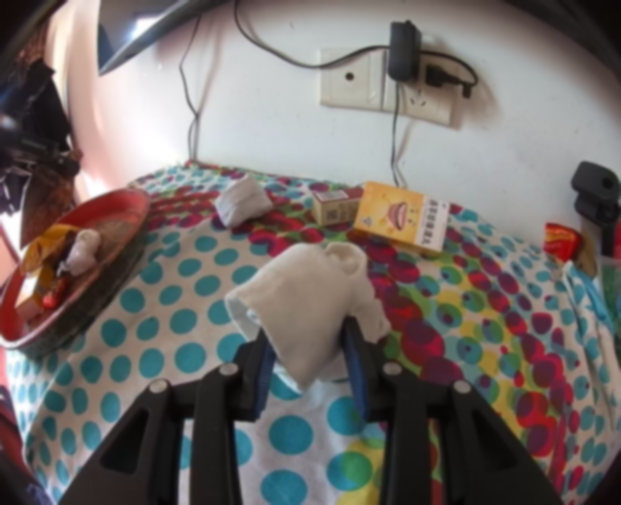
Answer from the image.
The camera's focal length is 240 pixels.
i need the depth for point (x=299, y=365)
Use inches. About 4.1 in.
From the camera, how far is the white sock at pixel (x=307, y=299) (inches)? About 4.4 in.
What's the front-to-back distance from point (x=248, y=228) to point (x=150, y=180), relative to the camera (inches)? About 6.5 in.
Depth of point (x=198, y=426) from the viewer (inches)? About 2.0 in.
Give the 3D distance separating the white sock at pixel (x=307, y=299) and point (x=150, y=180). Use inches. About 20.6 in.
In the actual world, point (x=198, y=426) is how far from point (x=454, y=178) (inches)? About 14.0 in.
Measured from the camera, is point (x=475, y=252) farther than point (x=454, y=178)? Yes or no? No.
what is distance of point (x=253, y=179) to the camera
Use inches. About 10.2 in.
